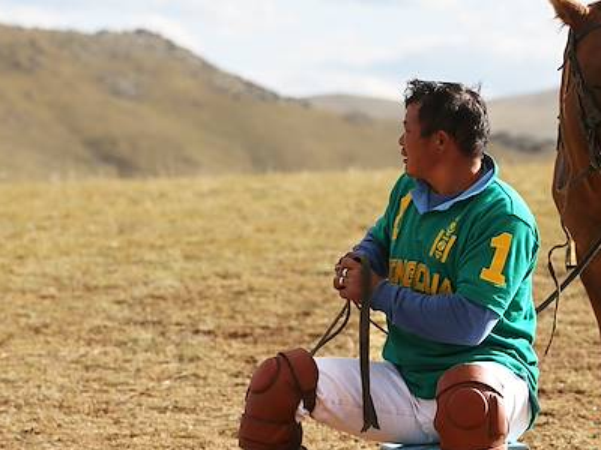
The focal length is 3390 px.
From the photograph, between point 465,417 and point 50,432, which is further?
point 50,432

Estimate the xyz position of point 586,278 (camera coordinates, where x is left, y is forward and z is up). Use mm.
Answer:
(-1225, 14456, -228)

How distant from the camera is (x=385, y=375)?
38.3 ft

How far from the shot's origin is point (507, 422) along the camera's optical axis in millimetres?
11072

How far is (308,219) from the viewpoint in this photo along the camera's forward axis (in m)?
34.0

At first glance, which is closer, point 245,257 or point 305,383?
point 305,383

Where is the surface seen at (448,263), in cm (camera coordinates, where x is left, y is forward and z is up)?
(-50, 1139, -13)

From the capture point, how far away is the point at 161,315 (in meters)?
26.0

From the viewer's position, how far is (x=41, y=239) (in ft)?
106

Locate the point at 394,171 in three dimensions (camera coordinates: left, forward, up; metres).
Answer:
(-1.20, 43.21, 0.68)

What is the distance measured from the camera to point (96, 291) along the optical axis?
27.9 meters

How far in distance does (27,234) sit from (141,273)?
12.7 ft

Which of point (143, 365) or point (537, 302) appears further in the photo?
point (537, 302)

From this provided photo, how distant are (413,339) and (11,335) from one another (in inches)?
529

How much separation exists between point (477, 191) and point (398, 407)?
0.83 meters

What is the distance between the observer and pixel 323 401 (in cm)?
1148

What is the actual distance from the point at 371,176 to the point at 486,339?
30225 mm

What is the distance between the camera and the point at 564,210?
14244mm

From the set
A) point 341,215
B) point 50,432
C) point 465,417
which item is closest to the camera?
point 465,417

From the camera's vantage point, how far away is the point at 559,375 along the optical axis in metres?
21.7

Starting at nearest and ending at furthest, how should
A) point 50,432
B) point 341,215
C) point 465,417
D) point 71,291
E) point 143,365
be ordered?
1. point 465,417
2. point 50,432
3. point 143,365
4. point 71,291
5. point 341,215

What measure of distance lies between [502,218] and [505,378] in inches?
21.2

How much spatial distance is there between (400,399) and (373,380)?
0.12 m
